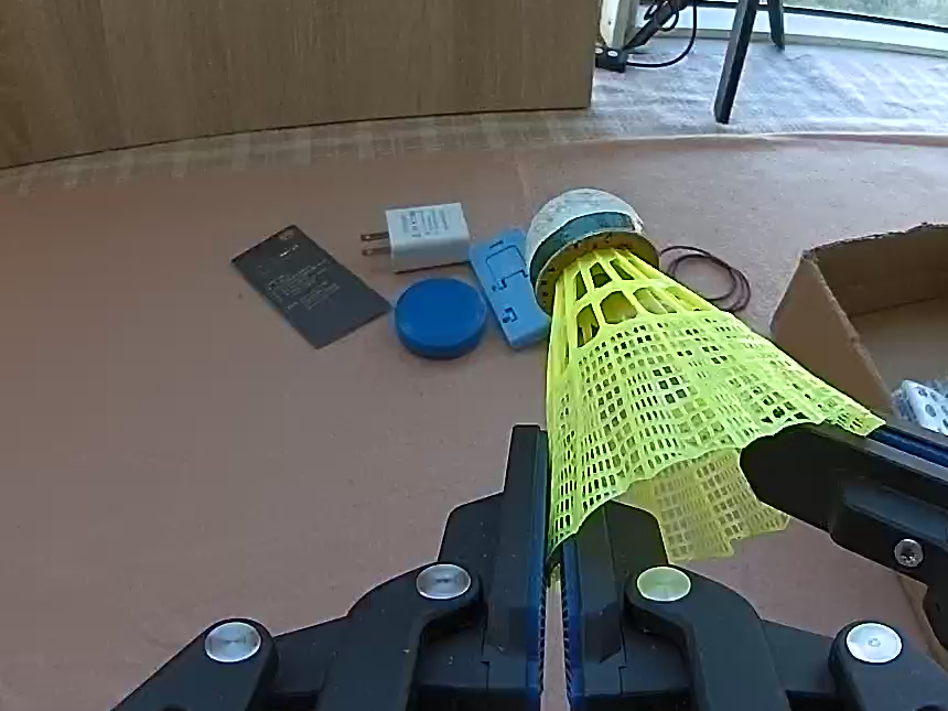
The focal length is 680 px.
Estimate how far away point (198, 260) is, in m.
0.387
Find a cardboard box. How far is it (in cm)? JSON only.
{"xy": [941, 299], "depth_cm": 41.6}
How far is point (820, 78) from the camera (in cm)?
63.8
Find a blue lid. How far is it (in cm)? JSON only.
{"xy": [439, 314], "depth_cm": 36.3}
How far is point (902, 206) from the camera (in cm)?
49.6
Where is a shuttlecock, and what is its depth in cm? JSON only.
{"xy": [659, 384], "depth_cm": 11.0}
